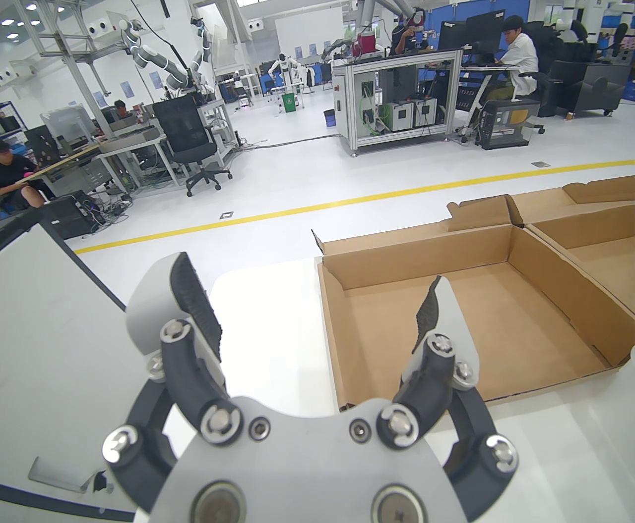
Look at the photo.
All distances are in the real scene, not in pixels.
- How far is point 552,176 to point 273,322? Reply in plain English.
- Roughly 2.88 m.
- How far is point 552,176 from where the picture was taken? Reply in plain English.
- Around 1.96 m.
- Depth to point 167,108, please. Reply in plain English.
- Around 2.70 m.
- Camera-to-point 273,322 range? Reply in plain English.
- 0.39 m.
